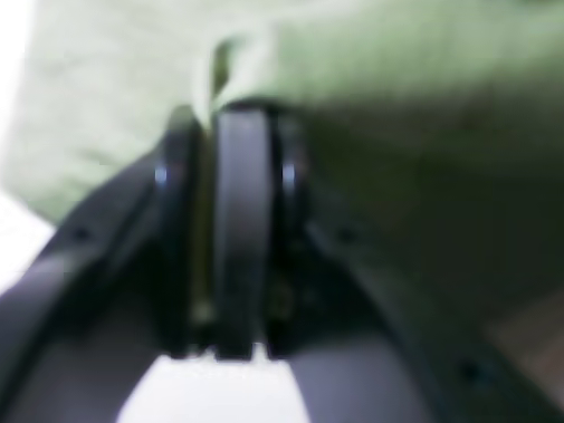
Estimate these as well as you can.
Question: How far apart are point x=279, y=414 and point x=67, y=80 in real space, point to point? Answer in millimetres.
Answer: 157mm.

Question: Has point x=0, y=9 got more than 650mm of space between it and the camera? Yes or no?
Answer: No.

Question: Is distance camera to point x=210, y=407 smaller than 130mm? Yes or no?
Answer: No.

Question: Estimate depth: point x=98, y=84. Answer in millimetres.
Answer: 239mm.

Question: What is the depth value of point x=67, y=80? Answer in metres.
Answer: 0.243m.

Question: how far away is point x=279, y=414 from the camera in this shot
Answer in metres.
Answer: 0.227m.

